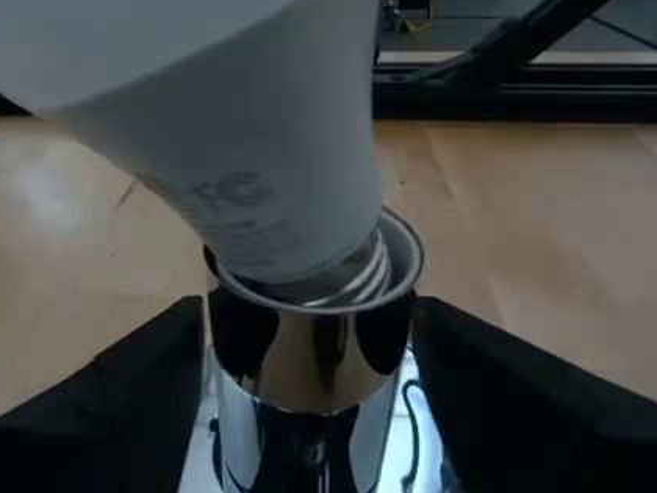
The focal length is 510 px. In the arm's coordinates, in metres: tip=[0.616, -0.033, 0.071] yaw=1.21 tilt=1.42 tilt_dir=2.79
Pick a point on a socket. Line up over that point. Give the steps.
Socket: at (307, 354)
Spot straight below the gripper: (300, 480)
Gap right in the picture: about -0.002 m
Gap up in the picture: about -0.022 m (measured in the arm's xy plane; from this camera angle, the point appears above the landing spot)
Picture right, in the arm's axes = (cos(yaw), sin(yaw)) = (cos(1.21), sin(1.21)) = (0.353, 0.936)
Picture up, in the arm's axes = (-sin(yaw), cos(yaw)) = (-0.936, 0.353)
Move = gap right * picture right + gap up * picture up = -0.002 * (0.353, 0.936) + (-0.022) * (-0.936, 0.353) = (0.020, -0.010) m
Goal = tip + move = (0.616, -0.033) + (0.020, -0.010) = (0.636, -0.043) m
Length of the move = sqrt(0.020^2 + (-0.010)^2) = 0.022 m
Lined up to begin with (within 0.02 m)? 0.022 >= 0.02, so no
